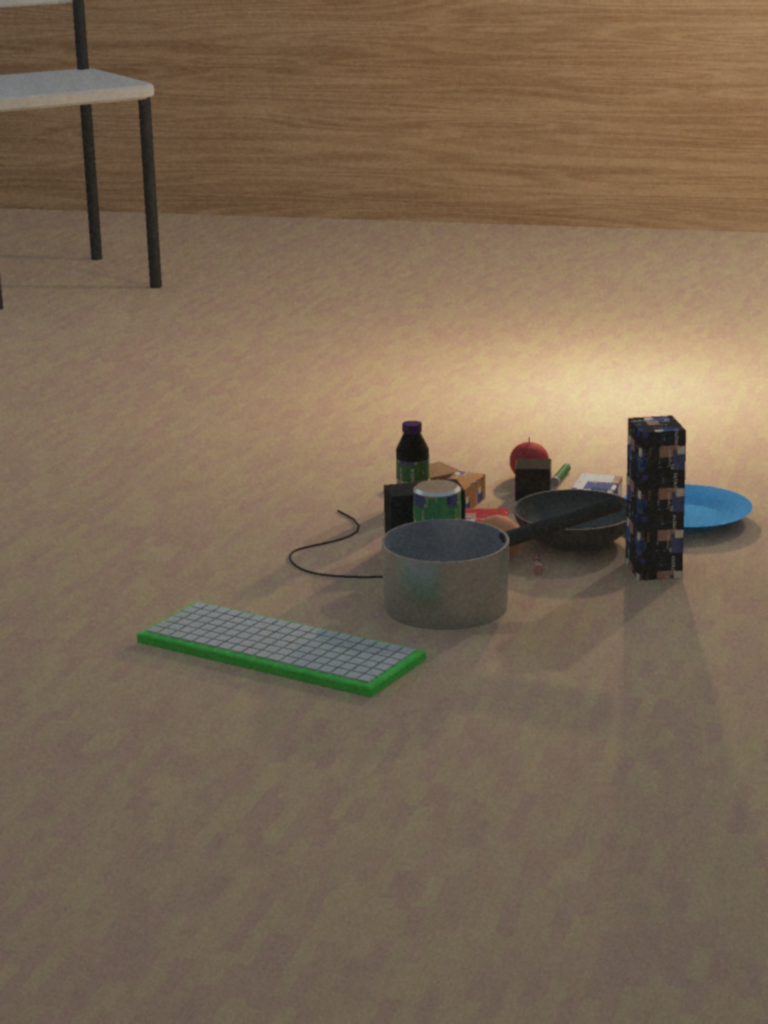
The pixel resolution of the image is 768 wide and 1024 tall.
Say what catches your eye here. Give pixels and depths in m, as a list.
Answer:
- block (532, 476): 3.043 m
- keyboard (283, 648): 2.491 m

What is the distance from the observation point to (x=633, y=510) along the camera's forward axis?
272.7cm

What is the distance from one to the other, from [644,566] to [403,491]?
1.175 feet

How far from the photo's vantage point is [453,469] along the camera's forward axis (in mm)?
3132

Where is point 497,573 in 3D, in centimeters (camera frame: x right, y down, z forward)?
(14.8, 8.0, 258.6)

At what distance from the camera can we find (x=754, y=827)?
2056 mm

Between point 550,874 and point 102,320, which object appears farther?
point 102,320

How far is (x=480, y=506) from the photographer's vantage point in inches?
119.75

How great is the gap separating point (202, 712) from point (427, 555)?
487 millimetres

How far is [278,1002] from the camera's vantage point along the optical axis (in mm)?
1771

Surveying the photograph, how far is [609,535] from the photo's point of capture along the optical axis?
9.200 ft

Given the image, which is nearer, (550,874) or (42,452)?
(550,874)

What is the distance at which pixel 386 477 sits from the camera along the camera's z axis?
318.8cm

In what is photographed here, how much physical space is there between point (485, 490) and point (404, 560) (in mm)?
573

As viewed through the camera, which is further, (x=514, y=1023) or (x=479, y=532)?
(x=479, y=532)

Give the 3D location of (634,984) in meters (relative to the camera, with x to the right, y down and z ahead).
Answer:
(0.226, 0.426, 1.784)

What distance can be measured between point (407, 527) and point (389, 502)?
12.5 centimetres

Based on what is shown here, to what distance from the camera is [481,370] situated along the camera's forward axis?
3.797 meters
